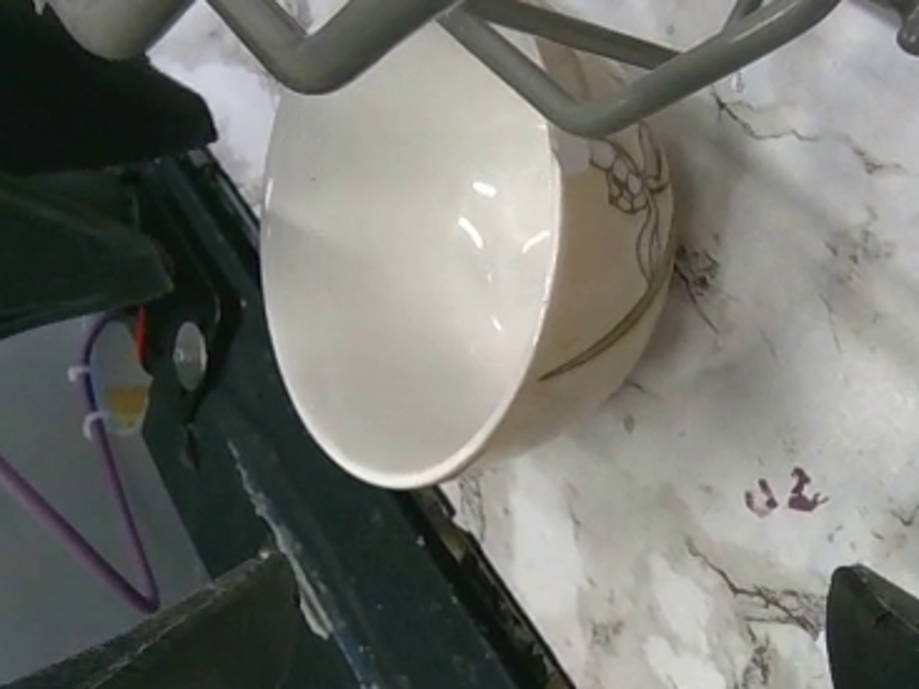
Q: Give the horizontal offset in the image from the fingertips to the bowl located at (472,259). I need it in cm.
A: 2.9 centimeters to the left
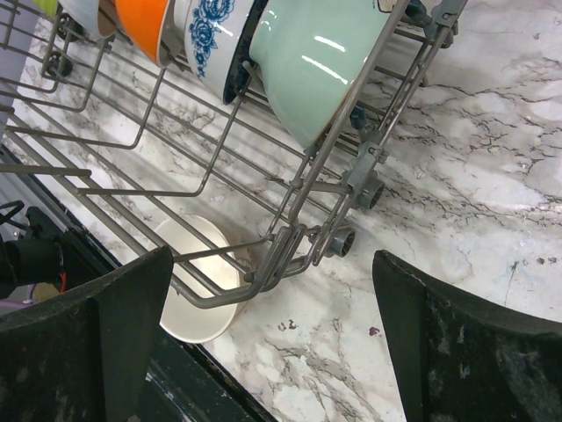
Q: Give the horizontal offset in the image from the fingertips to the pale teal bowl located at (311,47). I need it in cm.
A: 2.1 centimeters to the right
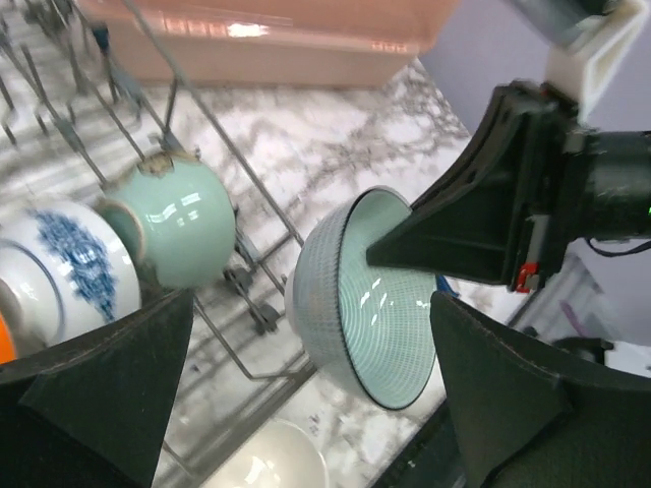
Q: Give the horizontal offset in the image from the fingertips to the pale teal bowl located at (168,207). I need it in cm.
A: 11.0 centimeters to the left
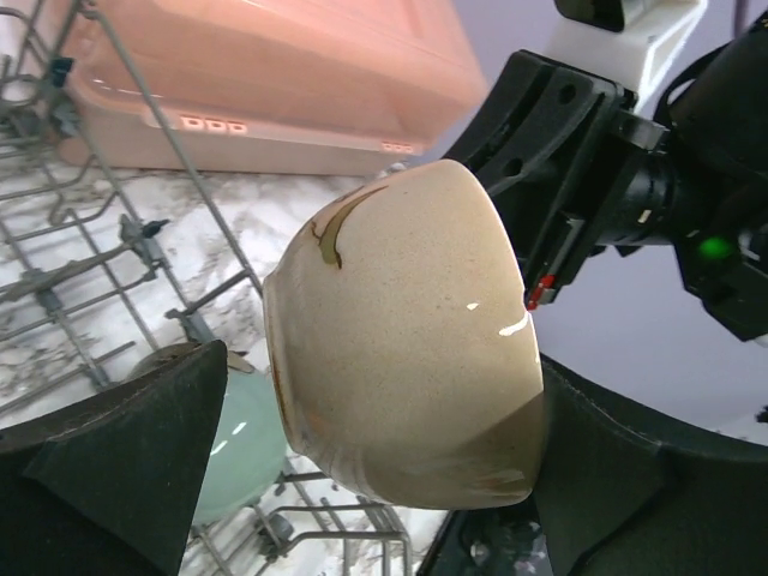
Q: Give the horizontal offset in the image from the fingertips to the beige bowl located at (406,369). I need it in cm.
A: 1.1 centimeters to the right
